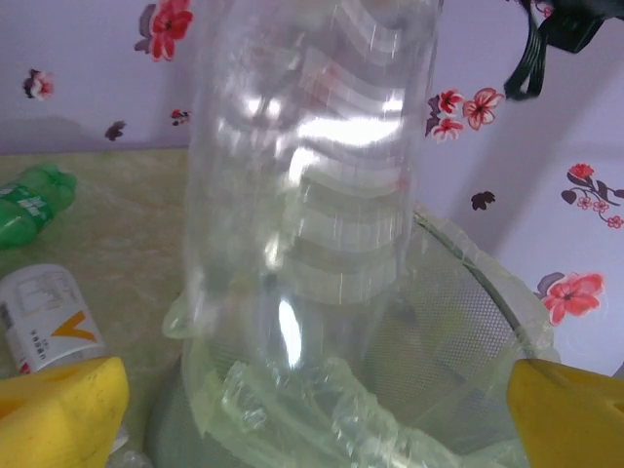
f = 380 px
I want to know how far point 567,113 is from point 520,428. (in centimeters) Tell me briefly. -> About 64.9cm.
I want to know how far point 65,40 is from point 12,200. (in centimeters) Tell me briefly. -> About 23.3cm.
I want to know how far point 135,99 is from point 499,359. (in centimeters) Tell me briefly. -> About 64.2cm.
